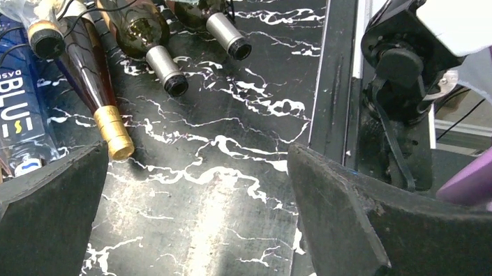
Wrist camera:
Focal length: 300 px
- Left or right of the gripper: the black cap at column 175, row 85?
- Should be left.
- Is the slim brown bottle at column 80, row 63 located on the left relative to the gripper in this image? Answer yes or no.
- Yes
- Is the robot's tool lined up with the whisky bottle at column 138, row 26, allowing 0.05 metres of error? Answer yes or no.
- No
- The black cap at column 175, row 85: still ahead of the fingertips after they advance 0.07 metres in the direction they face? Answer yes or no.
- Yes
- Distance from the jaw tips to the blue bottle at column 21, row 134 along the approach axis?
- 0.111 metres forward.
